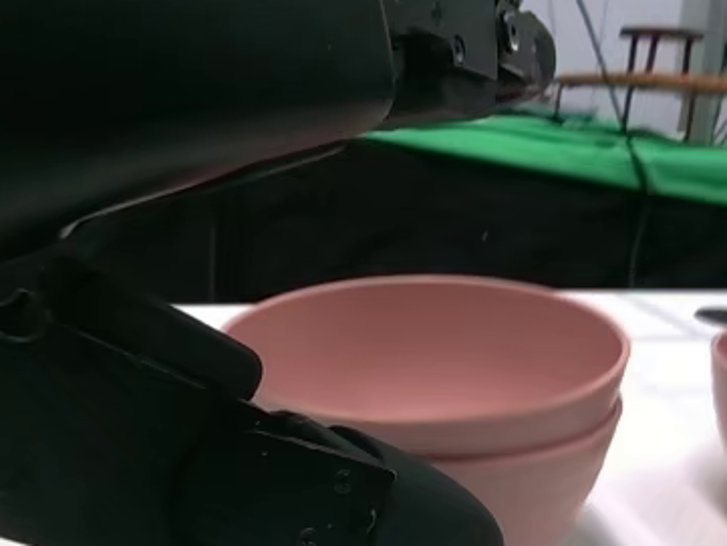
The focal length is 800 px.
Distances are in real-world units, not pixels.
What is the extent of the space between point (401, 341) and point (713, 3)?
1645 mm

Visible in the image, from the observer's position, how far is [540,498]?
0.200 m

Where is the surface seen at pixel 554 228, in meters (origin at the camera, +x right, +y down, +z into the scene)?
(0.230, -0.053, 0.955)

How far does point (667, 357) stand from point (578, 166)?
0.509 m

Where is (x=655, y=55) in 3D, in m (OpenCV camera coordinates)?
(0.477, -0.355, 1.298)

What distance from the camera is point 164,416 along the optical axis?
0.098m

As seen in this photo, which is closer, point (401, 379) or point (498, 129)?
point (401, 379)

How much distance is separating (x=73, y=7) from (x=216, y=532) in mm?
66

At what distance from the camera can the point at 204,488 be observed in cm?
10.2

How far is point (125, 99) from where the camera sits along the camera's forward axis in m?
0.069

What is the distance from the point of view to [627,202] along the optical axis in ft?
3.166

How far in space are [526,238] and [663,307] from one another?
1.162 ft

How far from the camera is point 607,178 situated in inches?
37.57

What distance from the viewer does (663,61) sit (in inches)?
51.65

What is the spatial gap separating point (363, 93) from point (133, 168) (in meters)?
0.030

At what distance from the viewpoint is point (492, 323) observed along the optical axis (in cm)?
30.4

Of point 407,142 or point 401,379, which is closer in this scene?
point 401,379

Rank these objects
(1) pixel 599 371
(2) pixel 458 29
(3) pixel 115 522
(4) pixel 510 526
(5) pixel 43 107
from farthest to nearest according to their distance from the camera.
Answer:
1. (1) pixel 599 371
2. (4) pixel 510 526
3. (2) pixel 458 29
4. (3) pixel 115 522
5. (5) pixel 43 107

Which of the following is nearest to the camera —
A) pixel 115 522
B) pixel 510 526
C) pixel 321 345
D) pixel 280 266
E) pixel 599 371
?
pixel 115 522

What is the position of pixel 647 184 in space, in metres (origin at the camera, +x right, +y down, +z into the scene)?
(0.347, -0.108, 0.966)

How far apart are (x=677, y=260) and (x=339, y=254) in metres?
0.431

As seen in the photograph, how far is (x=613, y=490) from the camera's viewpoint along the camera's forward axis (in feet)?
0.971
